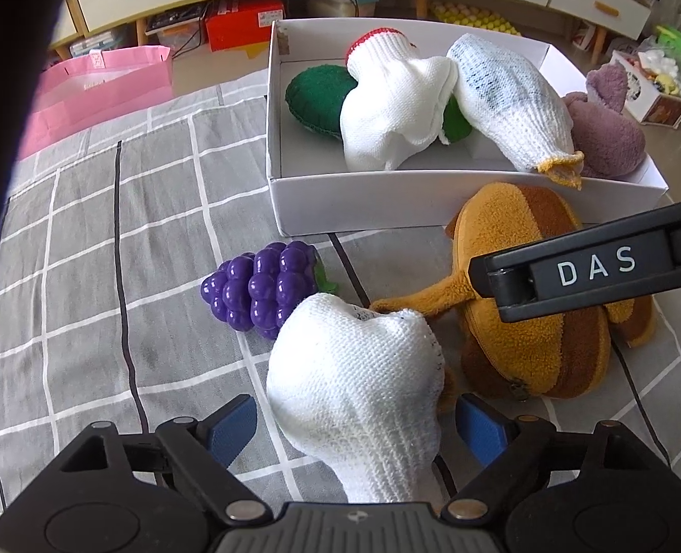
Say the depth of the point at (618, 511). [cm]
4.4
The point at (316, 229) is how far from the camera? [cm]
22.0
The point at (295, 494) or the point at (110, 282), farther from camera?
point at (110, 282)
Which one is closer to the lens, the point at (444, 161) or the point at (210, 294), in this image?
point at (210, 294)
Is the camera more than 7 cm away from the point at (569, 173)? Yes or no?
Yes.
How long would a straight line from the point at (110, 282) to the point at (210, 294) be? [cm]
9.0
